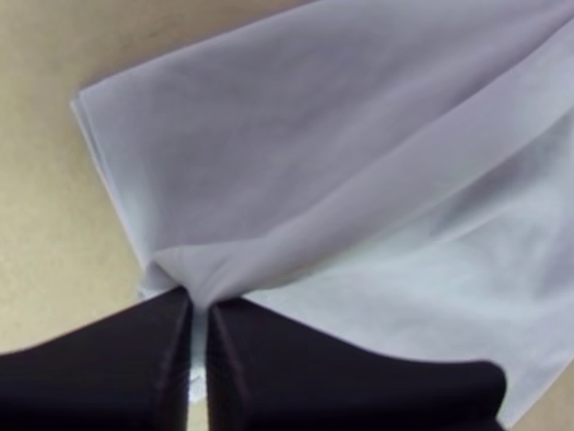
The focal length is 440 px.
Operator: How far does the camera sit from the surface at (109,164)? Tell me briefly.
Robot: About 5.7 inches from the camera.
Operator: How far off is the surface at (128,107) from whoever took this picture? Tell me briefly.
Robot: 5.8 inches or so.
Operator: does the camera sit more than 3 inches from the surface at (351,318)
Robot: Yes
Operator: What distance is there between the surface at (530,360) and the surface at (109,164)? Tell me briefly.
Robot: About 8.1 inches apart.
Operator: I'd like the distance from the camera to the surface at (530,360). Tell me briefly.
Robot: Around 7.0 inches.
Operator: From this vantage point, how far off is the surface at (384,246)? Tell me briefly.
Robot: Approximately 6.2 inches.
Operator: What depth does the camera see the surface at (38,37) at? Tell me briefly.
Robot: 5.6 inches from the camera.
